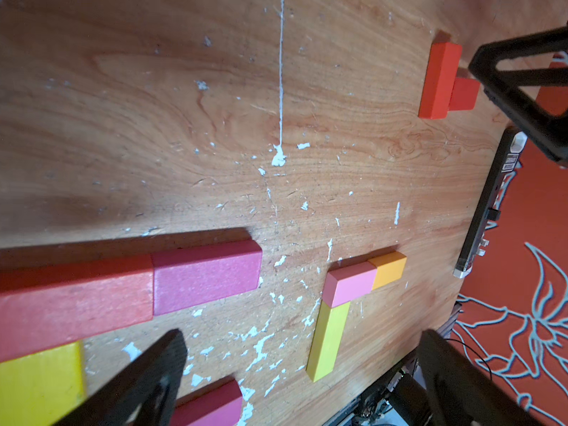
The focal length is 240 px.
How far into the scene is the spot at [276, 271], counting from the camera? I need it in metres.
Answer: 0.188m
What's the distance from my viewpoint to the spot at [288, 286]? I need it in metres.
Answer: 0.201m
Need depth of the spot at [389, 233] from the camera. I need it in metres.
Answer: 0.265m
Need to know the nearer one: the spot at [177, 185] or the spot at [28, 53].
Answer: The spot at [28, 53]
